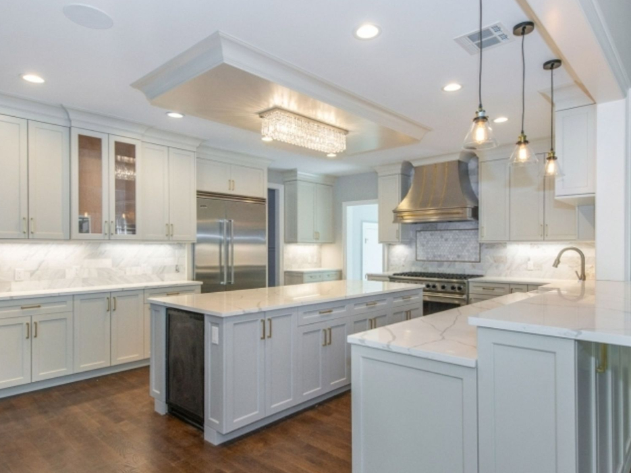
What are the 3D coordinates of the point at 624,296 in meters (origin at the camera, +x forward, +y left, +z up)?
(2.04, -1.53, -0.30)

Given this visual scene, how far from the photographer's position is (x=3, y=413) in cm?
322

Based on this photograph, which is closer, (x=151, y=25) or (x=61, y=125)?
(x=151, y=25)

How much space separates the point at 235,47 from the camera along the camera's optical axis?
258cm

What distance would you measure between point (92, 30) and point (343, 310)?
2.51 meters

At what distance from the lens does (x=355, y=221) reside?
7.87 m

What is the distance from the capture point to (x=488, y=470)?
1.48 meters

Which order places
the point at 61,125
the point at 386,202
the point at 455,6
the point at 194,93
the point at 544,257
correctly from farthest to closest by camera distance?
the point at 386,202
the point at 544,257
the point at 61,125
the point at 194,93
the point at 455,6

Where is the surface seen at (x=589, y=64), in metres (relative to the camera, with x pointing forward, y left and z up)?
(2.28, -1.49, 0.93)

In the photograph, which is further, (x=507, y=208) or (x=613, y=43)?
(x=507, y=208)

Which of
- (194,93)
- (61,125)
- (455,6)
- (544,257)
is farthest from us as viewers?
(544,257)

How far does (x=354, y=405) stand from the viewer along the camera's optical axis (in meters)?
1.89

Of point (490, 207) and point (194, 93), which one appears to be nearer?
point (194, 93)

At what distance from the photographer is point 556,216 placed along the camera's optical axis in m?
4.68

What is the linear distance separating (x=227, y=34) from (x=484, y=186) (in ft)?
12.8

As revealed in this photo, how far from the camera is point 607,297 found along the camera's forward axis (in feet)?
6.57

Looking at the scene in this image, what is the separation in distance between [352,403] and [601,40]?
2.12m

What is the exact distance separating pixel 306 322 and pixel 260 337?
0.43 meters

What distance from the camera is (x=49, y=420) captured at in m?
3.07

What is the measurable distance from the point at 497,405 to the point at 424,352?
31 cm

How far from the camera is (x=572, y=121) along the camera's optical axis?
127 inches

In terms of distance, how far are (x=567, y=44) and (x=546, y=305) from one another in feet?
4.23

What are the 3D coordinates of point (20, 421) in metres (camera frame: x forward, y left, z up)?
(3.07, 2.12, -1.34)
